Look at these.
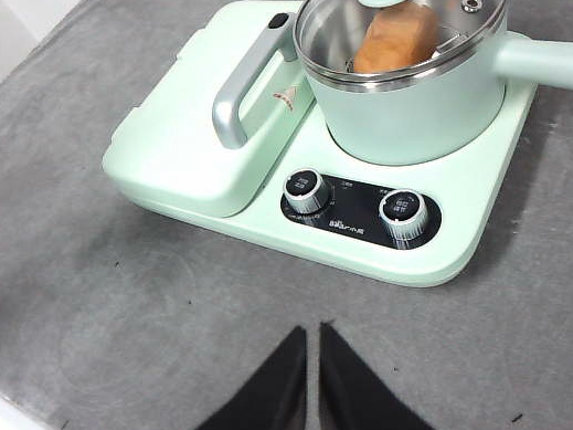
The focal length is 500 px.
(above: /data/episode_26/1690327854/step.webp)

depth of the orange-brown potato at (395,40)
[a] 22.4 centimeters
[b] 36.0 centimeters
[b]
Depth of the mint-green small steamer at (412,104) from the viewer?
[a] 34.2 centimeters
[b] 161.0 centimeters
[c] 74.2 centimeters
[a]
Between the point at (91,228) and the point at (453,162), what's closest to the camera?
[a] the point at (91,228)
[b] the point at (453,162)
[b]
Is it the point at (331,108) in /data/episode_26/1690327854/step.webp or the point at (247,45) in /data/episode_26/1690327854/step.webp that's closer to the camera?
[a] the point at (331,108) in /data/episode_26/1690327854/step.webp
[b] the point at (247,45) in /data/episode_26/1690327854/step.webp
[a]
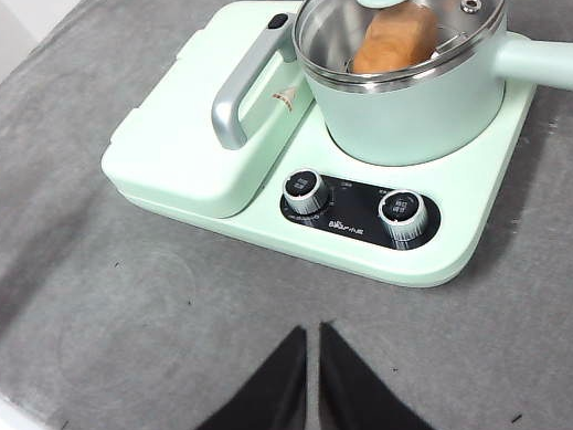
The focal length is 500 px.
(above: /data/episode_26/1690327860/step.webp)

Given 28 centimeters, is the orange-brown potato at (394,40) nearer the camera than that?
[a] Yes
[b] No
[b]
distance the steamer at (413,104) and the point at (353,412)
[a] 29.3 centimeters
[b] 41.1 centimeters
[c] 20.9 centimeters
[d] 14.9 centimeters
[a]
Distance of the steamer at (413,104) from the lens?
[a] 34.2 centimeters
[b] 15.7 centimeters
[a]
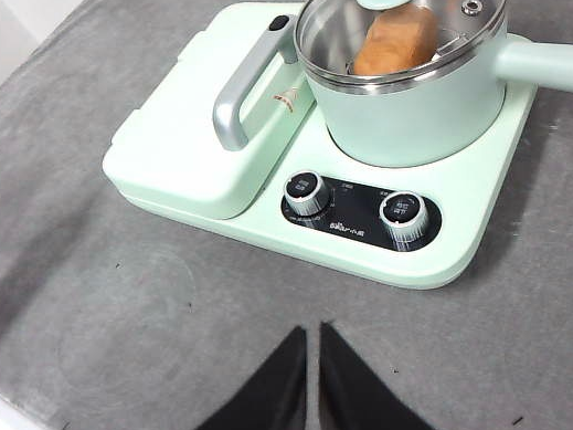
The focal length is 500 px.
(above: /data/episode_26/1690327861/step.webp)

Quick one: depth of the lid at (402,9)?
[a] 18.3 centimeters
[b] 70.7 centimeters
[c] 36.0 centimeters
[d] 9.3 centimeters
[c]
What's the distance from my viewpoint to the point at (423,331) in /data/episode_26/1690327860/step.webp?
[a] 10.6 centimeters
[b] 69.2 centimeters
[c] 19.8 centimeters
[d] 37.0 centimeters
[d]
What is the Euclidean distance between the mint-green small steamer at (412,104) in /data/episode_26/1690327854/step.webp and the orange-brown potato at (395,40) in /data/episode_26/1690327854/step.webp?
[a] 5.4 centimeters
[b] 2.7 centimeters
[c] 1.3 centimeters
[a]
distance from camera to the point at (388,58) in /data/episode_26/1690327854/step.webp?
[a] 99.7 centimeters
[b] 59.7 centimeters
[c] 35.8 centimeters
[c]
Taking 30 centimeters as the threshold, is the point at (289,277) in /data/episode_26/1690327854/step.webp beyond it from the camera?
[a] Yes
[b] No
[a]
